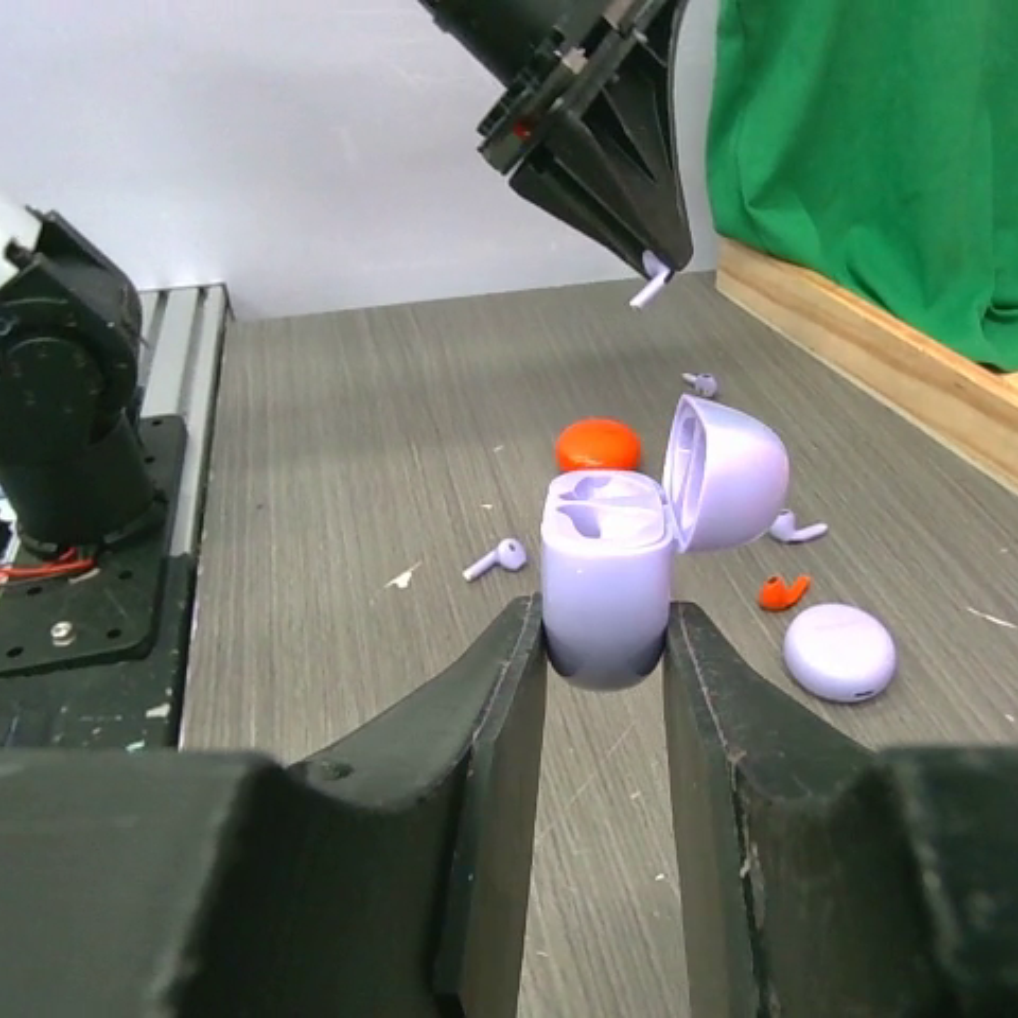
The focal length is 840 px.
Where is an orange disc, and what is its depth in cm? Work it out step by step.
Position in the image: (597, 444)
Edge pixels: (556, 446), (639, 443)
Apparent span = √((639 - 556)² + (446 - 443)²) = 83 px
Real span ≈ 4.8 cm
Depth = focal length · real span / apparent span = 840 · 4.8 / 83 = 48.6 cm
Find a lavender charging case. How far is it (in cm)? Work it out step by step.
Position in the image: (616, 529)
Edge pixels: (548, 642), (737, 411)
Apparent span = √((737 - 548)² + (642 - 411)²) = 298 px
Real span ≈ 4.7 cm
Depth = focal length · real span / apparent span = 840 · 4.7 / 298 = 13.2 cm
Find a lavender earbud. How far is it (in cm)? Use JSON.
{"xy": [507, 552], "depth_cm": 42.2}
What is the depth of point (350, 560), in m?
0.427
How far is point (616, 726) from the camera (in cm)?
35.2
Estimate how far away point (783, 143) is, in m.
0.571
